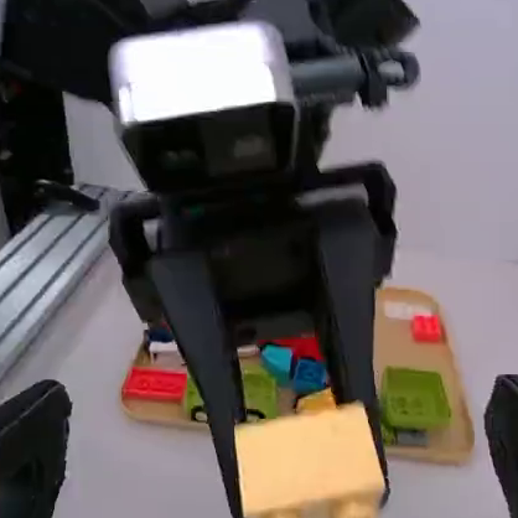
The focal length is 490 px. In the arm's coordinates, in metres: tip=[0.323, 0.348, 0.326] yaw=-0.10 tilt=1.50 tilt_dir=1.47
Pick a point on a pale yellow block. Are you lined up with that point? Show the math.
Pale yellow block: pixel (314, 461)
Going straight down, the gripper lands at: (270, 486)
Gap right in the image ≈ 0.009 m
Gap up in the image ≈ 0.006 m
Image right, in the arm's axes = (cos(yaw), sin(yaw)) = (cos(-0.10), sin(-0.10)) = (0.995, -0.100)
Image up, in the arm's axes = (-sin(yaw), cos(yaw)) = (0.100, 0.995)
Move = gap right · image right + gap up · image up = 0.009 · (0.995, -0.100) + 0.006 · (0.100, 0.995) = (0.010, 0.005) m
Goal = tip + move = (0.323, 0.348) + (0.010, 0.005) = (0.333, 0.353) m
Distance to move = √(0.010² + 0.005²) = 0.011 m
Lined up (within 0.02 m)? 0.011 < 0.02, so yes
